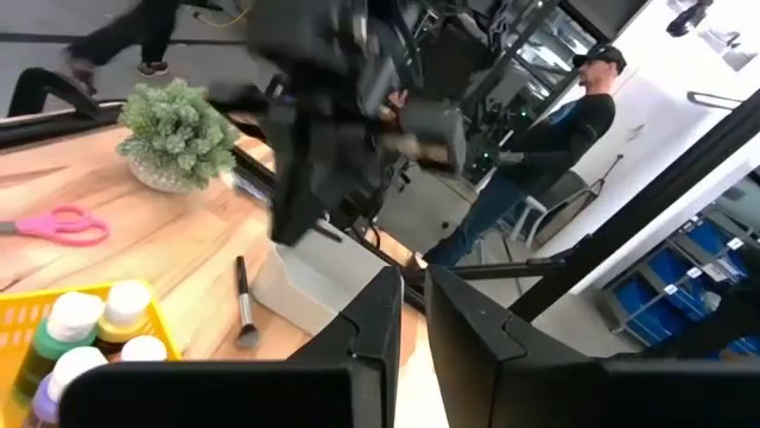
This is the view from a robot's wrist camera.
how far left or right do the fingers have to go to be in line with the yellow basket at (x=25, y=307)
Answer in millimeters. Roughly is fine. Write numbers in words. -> Two hundred seventy-seven millimetres to the left
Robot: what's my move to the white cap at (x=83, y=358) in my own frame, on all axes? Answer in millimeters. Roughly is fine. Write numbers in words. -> One hundred ninety-five millimetres to the left / one hundred six millimetres down / ninety-three millimetres forward
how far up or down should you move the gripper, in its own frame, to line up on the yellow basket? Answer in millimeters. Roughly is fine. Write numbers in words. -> One hundred four millimetres down
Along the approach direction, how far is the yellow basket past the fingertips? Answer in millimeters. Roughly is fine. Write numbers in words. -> One hundred forty-six millimetres
